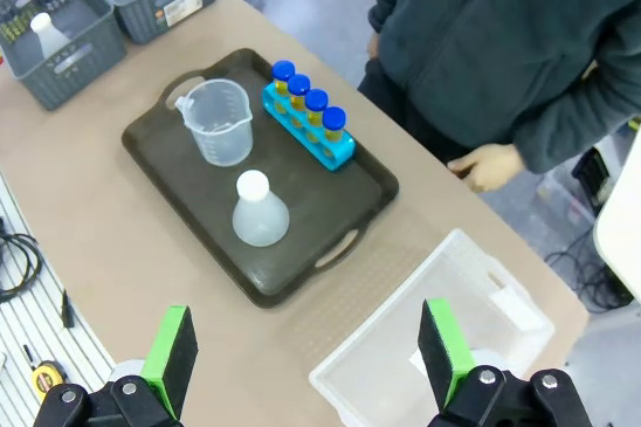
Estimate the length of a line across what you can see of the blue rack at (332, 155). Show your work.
Actual size ≈ 17.4 cm
Edge pixels: (268, 85), (347, 159)
Size in the image = √((347 − 268)² + (159 − 85)²) = 108 px
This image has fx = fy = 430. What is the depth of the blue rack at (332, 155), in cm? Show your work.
Distance from the camera = focal length × actual size / size in the image = 430 × 17.4 / 108 = 69.3 cm
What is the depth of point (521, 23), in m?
0.503
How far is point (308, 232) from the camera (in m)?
0.632
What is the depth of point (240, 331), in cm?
57.8
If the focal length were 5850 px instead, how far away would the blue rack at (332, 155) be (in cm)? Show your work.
Distance from the camera = focal length × actual size / size in the image = 5850 × 17.4 / 108 = 942.5 cm
